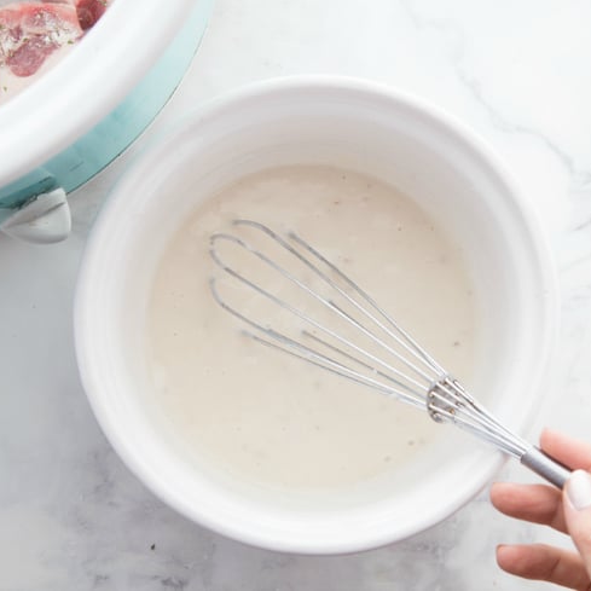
Can you estimate how wide the white bowl actually is, in inches? Answer: 7.9
What's the depth of the white bowl in this frame, in inches? Answer: 25.5
